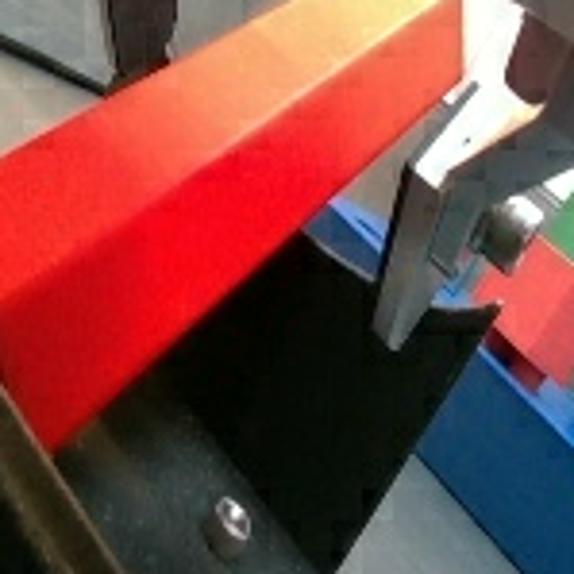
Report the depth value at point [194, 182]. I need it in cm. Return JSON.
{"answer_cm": 11.0}
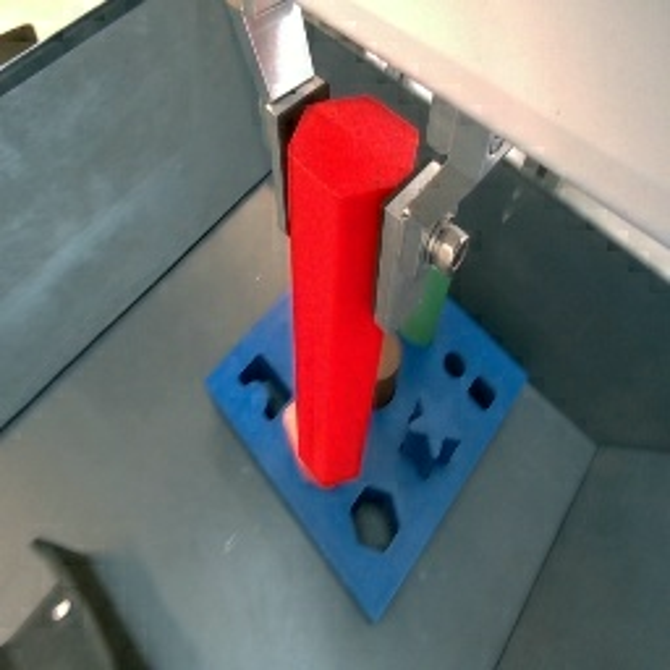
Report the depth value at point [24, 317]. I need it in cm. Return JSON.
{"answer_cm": 43.9}
